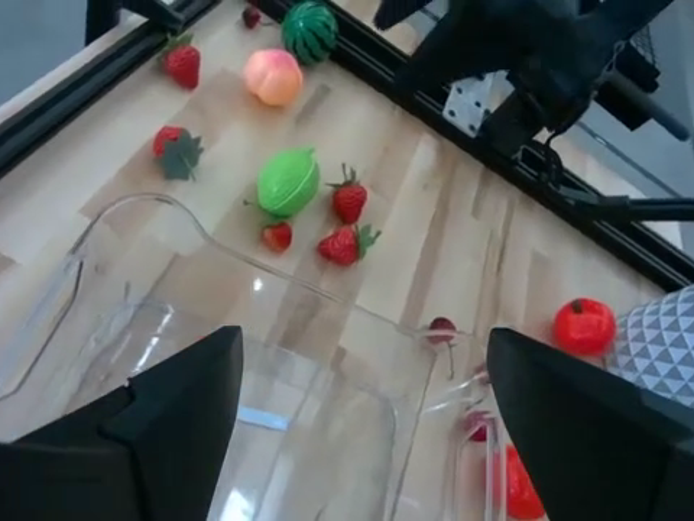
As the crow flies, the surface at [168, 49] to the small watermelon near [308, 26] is one hundred forty-nine millimetres.
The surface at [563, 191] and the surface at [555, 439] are five hundred seventy-eight millimetres apart.
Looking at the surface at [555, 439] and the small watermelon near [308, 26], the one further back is the small watermelon near [308, 26].
